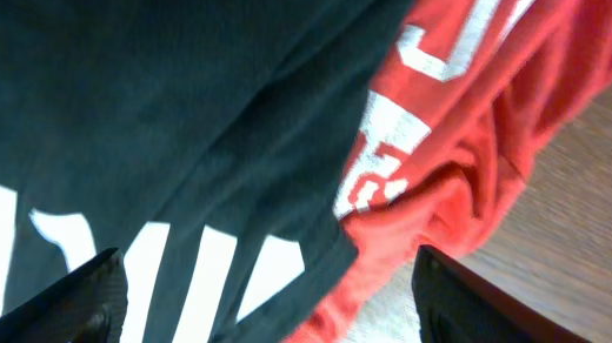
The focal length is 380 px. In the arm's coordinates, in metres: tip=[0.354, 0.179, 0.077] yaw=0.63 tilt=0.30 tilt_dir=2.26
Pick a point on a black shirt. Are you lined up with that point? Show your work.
Black shirt: pixel (131, 96)
Where the gripper would land: (273, 197)
Error right in the picture ≈ -0.051 m
Error up in the picture ≈ 0.039 m
Picture right, in the arm's axes = (cos(yaw), sin(yaw)) = (cos(0.63), sin(0.63)) = (0.808, 0.589)
Picture up, in the arm's axes = (-sin(yaw), cos(yaw)) = (-0.589, 0.808)
Move = error right * picture right + error up * picture up = -0.051 * (0.808, 0.589) + 0.039 * (-0.589, 0.808) = (-0.064, 0.001) m
Goal = tip + move = (0.354, 0.179) + (-0.064, 0.001) = (0.290, 0.180) m
Distance to move = sqrt((-0.064)^2 + 0.001^2) = 0.064 m
Lined up (within 0.02 m)? 0.064 >= 0.02, so no
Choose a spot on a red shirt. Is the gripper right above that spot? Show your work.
Red shirt: pixel (484, 73)
Where the gripper would land: (273, 197)
Error right in the picture ≈ 0.082 m
Error up in the picture ≈ 0.049 m
Picture right, in the arm's axes = (cos(yaw), sin(yaw)) = (cos(0.63), sin(0.63)) = (0.808, 0.589)
Picture up, in the arm's axes = (-sin(yaw), cos(yaw)) = (-0.589, 0.808)
Move = error right * picture right + error up * picture up = 0.082 * (0.808, 0.589) + 0.049 * (-0.589, 0.808) = (0.037, 0.088) m
Goal = tip + move = (0.354, 0.179) + (0.037, 0.088) = (0.391, 0.267) m
Distance to move = sqrt(0.037^2 + 0.088^2) = 0.095 m
Lined up (within 0.02 m)? 0.095 >= 0.02, so no
